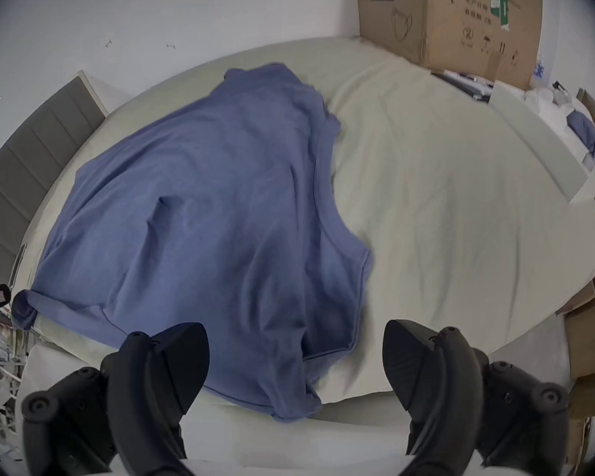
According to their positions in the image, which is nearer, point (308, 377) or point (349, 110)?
point (308, 377)

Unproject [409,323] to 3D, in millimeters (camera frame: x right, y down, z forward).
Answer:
(55, 43, 91)

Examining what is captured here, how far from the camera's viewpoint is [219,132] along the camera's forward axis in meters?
0.278

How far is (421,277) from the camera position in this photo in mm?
149

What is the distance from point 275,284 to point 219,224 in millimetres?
81

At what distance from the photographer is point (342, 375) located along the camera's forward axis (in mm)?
125

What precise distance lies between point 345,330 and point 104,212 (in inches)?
14.15

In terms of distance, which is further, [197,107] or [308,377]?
[197,107]

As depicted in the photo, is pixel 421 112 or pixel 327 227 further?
pixel 421 112

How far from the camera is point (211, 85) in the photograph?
1.496 feet

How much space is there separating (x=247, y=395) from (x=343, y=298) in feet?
0.329

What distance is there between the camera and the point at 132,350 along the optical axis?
54 millimetres

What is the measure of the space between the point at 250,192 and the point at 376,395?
20.9 cm

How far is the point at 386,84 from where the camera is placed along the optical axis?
0.319 m

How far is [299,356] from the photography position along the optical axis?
0.429 ft

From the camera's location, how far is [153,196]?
0.224 m

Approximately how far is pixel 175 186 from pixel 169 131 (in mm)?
186

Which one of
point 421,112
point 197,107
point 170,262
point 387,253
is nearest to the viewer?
point 387,253

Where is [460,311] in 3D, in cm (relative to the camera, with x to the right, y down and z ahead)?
(12.8, 5.8, 13.0)

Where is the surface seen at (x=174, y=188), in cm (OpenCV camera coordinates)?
(-14.9, -5.9, 22.6)

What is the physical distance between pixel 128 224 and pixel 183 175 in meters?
0.097

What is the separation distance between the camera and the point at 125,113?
0.586m

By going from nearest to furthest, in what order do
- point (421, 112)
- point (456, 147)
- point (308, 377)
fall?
point (308, 377) → point (456, 147) → point (421, 112)
